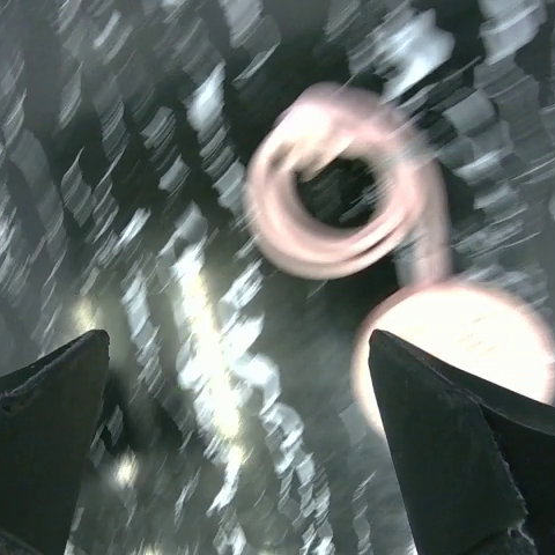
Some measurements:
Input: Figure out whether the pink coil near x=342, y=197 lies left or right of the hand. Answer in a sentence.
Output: To grasp the pink coil near x=342, y=197, the jaws have to slide right.
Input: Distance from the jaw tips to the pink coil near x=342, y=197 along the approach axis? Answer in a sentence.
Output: Only counting the approach direction, the pink coil near x=342, y=197 is forward of the fingertip plane by 0.140 meters.
